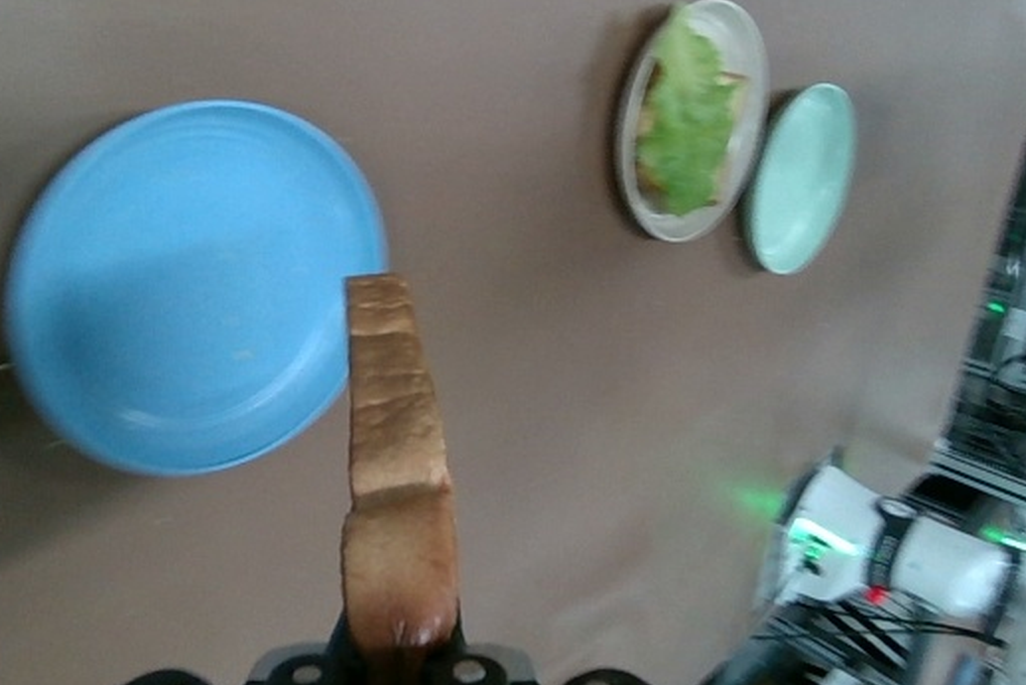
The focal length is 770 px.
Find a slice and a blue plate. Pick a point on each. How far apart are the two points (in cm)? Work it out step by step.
Slice: pixel (393, 491), depth ≈ 13.5 cm
Blue plate: pixel (187, 280), depth ≈ 40.3 cm
Gap in the image plane ≈ 13.8 cm
Depth gap = 40.3 - 13.5 = 26.8 cm
Straight-line distance = sqrt(gap in the image plane^2 + depth gap^2) = sqrt(13.8^2 + 26.8^2) = 30.1 cm
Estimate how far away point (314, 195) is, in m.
0.43
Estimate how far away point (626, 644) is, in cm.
90.3
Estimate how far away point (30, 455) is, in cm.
38.0
